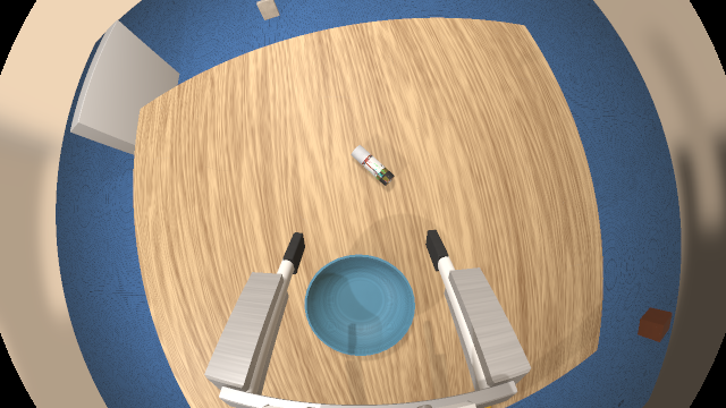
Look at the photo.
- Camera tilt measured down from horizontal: 84°
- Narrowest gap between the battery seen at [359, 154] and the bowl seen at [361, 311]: 0.105 metres
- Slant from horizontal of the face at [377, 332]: 45°
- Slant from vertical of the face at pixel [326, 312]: 47°
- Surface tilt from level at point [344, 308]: 2°
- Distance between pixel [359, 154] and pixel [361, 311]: 0.236 metres
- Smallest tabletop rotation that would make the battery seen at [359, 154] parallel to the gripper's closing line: 45°
